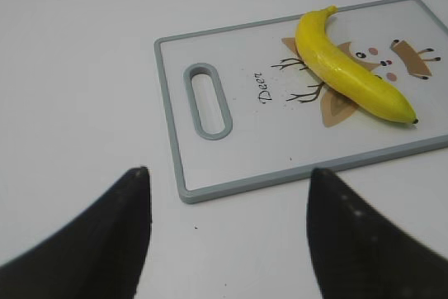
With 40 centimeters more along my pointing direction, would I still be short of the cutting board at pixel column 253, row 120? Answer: no
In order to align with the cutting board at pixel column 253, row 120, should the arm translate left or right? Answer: right
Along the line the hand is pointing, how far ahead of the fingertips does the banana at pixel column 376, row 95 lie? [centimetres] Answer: 28.4 centimeters
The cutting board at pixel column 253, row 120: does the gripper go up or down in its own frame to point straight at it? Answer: down
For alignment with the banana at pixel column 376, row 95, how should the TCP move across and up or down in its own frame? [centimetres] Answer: right: 15.3 centimeters / down: 7.6 centimeters
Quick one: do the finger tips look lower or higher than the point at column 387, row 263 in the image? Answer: higher
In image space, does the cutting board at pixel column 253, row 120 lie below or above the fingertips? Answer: above
